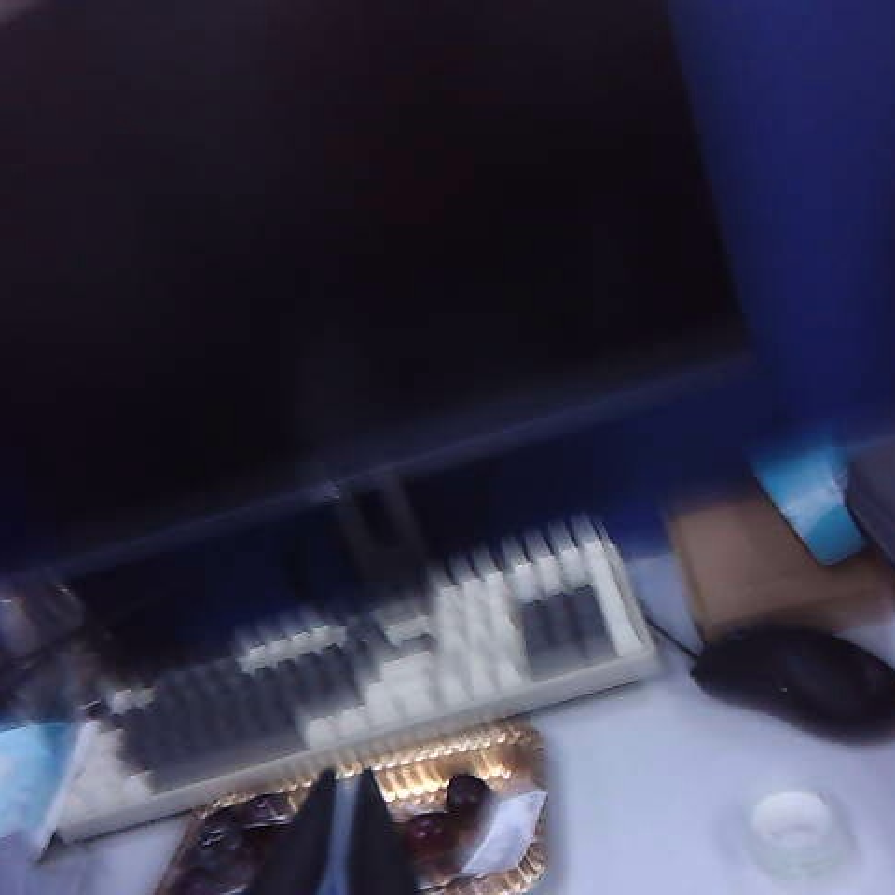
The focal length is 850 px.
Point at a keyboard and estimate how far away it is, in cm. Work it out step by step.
Location: (523, 625)
Edge pixels: (87, 751), (631, 591)
Size in the image = sqrt((631 - 87)**2 + (751 - 591)**2) = 567 px
Physical size ~ 43.4 cm
Distance from the camera = focal length * physical size / size in the image = 850 * 43.4 / 567 = 65.1 cm
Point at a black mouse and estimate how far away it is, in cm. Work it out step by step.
Location: (806, 675)
Edge pixels: (791, 719), (823, 632)
Size in the image = sqrt((823 - 791)**2 + (719 - 632)**2) = 93 px
Physical size ~ 5.3 cm
Distance from the camera = focal length * physical size / size in the image = 850 * 5.3 / 93 = 48.4 cm
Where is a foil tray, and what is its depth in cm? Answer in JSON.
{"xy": [502, 750], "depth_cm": 52.8}
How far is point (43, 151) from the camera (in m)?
0.544
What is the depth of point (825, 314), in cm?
63.2
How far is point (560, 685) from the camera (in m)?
0.556
